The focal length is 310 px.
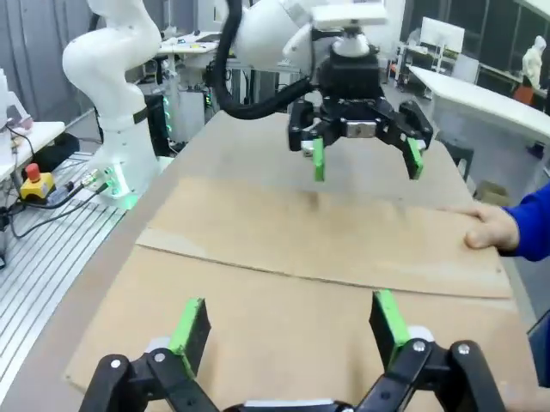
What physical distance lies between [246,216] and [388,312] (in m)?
0.18

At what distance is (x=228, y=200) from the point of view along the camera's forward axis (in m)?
0.30

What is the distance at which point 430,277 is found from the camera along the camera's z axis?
23.8 centimetres

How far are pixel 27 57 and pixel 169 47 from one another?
5.112 ft

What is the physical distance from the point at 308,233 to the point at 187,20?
544.1 centimetres

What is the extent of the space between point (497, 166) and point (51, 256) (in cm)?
345.7

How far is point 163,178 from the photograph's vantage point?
517 mm

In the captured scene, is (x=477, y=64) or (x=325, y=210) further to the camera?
(x=477, y=64)

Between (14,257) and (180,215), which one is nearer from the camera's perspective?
(180,215)

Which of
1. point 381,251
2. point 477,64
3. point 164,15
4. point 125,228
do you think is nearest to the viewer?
point 381,251

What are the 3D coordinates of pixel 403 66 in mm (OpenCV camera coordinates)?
(1874, -2157, 3950)

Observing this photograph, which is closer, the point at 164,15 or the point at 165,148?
the point at 165,148

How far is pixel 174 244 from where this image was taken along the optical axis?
249mm

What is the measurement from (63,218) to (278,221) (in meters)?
0.60

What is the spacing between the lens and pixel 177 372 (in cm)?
9.0

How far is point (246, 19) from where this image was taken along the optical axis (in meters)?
0.34

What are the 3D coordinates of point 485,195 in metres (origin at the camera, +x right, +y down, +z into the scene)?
(1.464, -0.127, 1.832)

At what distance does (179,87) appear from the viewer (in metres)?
2.00

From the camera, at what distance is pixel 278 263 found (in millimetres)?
242

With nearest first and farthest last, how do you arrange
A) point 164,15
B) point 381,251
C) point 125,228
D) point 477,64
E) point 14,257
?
1. point 381,251
2. point 125,228
3. point 14,257
4. point 477,64
5. point 164,15

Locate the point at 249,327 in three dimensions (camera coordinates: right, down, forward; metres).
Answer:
(-0.017, 0.076, 0.197)

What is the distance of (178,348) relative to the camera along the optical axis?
103 mm

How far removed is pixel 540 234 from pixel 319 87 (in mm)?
328
